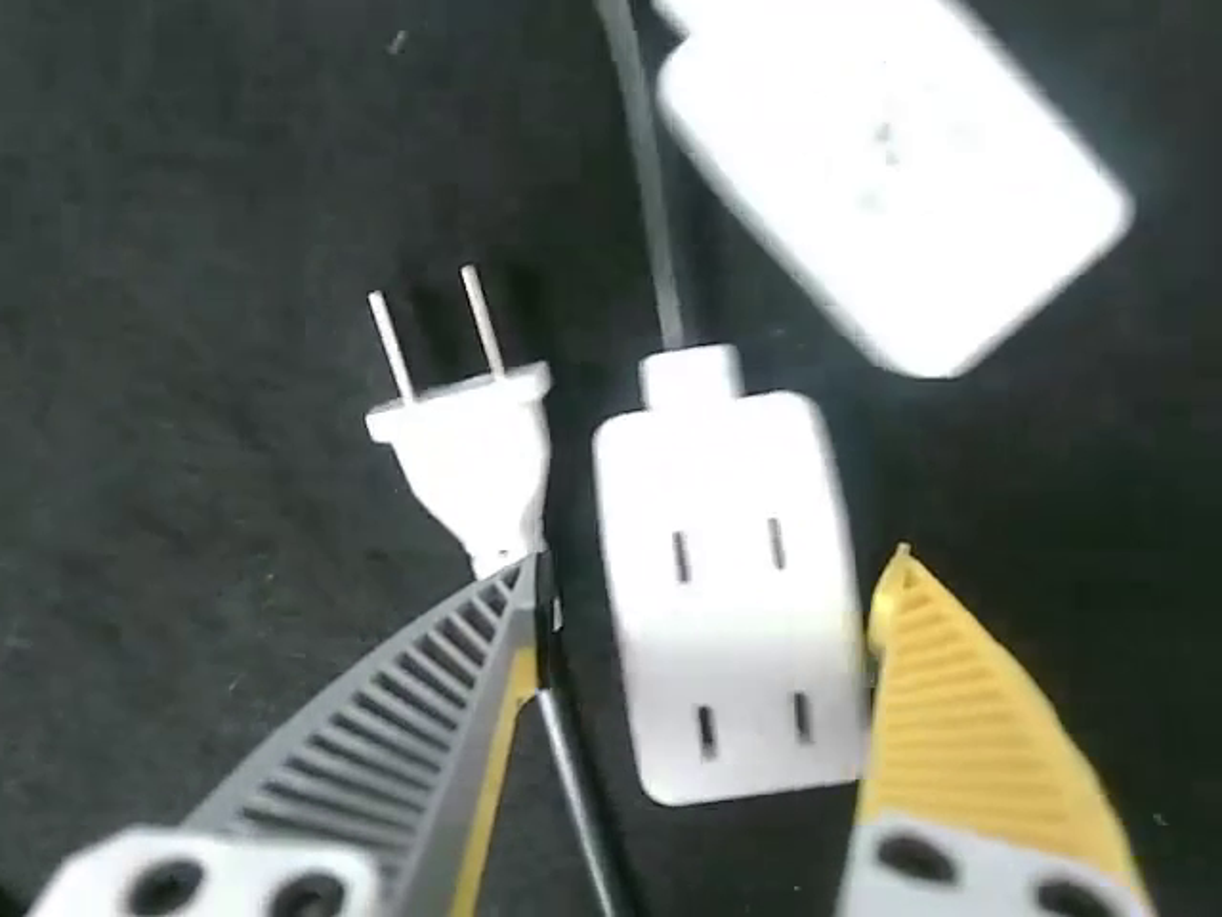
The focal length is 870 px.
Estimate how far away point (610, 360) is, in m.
0.13
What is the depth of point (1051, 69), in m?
0.12
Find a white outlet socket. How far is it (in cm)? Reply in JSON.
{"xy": [726, 631], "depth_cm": 10.8}
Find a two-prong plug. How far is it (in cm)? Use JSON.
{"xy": [470, 449], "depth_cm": 11.9}
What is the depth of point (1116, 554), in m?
0.13
